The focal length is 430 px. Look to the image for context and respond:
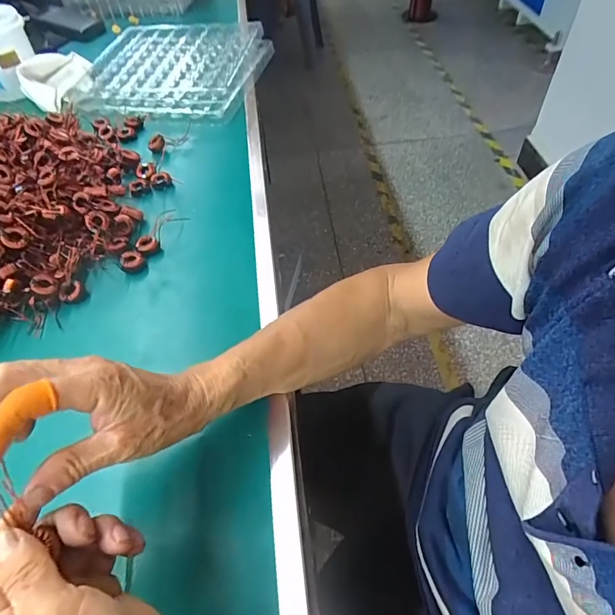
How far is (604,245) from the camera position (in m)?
0.218

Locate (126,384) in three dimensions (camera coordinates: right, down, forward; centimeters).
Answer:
(-11.3, 4.8, 26.9)

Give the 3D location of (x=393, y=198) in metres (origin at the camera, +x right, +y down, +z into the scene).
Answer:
(0.321, -0.410, 1.620)

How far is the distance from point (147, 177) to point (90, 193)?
0.310 ft

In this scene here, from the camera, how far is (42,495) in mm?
240

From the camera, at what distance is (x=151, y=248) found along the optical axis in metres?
0.504

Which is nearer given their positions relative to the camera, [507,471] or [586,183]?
[586,183]

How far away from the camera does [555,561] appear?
8.64 inches

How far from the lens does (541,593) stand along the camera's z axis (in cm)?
27.9

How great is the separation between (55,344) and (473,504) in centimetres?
41.3

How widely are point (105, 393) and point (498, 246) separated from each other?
26.8cm

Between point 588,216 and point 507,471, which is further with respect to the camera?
point 507,471

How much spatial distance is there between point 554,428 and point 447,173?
1620mm

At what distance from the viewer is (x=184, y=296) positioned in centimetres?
48.1

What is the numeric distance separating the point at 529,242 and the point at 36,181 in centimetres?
53.4

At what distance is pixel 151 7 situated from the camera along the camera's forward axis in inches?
37.84

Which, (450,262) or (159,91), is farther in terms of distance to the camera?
(159,91)

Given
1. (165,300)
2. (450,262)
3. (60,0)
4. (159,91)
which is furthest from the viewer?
(60,0)

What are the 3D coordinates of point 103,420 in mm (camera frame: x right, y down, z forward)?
(-124, 69, 264)

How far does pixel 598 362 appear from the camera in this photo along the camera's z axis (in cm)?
18.4

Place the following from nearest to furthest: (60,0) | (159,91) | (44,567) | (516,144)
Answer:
(44,567) → (159,91) → (60,0) → (516,144)

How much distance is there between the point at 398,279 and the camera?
390mm

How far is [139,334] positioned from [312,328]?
7.48 inches
